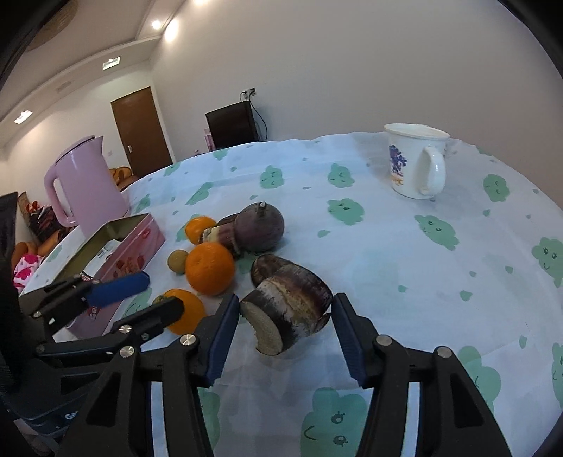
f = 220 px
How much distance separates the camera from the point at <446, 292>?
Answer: The depth is 141 mm.
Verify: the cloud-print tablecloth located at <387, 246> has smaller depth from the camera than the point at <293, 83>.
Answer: yep
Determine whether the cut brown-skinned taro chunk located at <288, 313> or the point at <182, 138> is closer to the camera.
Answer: The cut brown-skinned taro chunk located at <288, 313> is nearer the lens.
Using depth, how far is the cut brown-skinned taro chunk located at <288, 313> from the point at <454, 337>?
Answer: About 125 mm apart.
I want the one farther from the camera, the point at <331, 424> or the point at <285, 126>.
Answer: I think the point at <285, 126>.
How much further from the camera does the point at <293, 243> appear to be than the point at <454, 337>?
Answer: By about 118 mm.
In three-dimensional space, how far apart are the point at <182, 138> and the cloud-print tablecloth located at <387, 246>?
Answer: roughly 3736 mm
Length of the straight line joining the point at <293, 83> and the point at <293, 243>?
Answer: Roughly 1534 mm.
